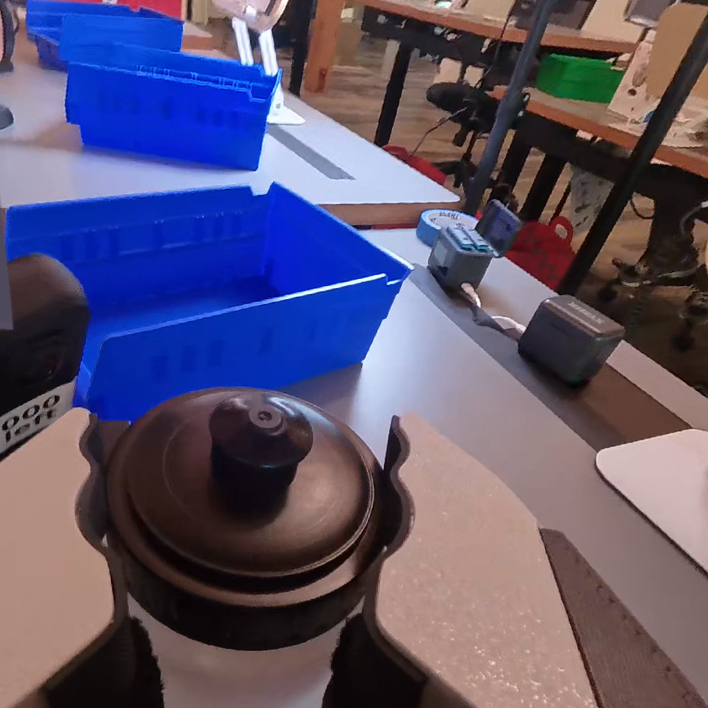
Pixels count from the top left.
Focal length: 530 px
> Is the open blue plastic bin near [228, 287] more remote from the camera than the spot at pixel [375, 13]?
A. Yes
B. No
B
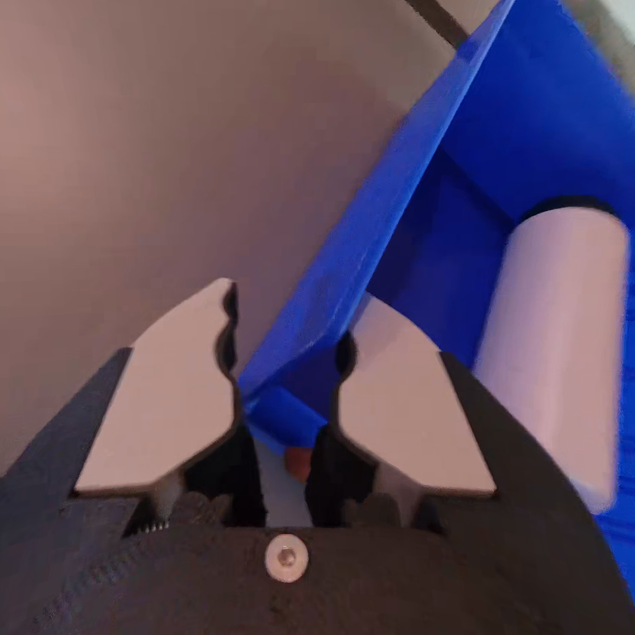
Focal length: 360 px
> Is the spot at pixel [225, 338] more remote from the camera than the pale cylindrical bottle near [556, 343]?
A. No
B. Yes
A
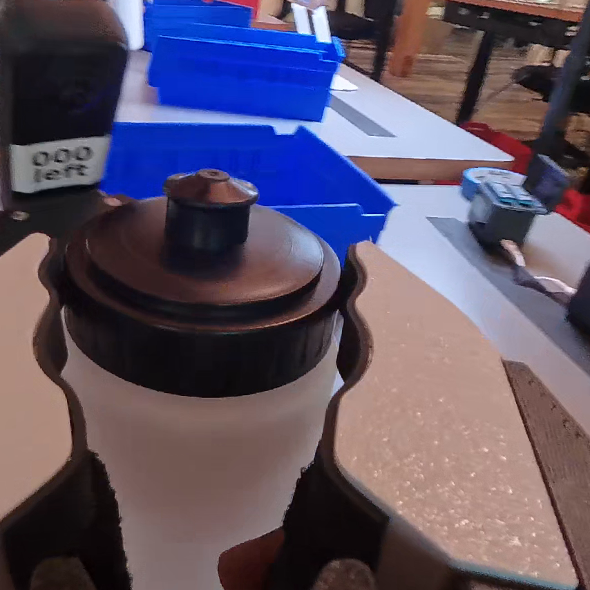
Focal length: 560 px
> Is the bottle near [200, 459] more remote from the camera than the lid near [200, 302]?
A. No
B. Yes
B
